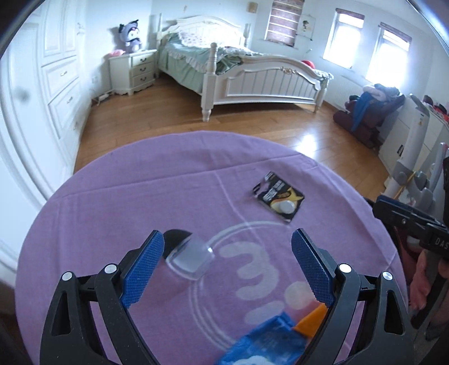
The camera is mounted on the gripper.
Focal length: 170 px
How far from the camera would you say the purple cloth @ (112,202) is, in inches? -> Seen from the camera, the purple cloth @ (112,202) lies at a depth of 6.8 in.
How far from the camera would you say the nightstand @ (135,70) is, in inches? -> Seen from the camera, the nightstand @ (135,70) lies at a depth of 66.1 in.
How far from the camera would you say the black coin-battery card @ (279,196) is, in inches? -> Seen from the camera, the black coin-battery card @ (279,196) lies at a depth of 8.7 in.
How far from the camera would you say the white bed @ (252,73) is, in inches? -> Seen from the camera, the white bed @ (252,73) lies at a depth of 52.3 in.
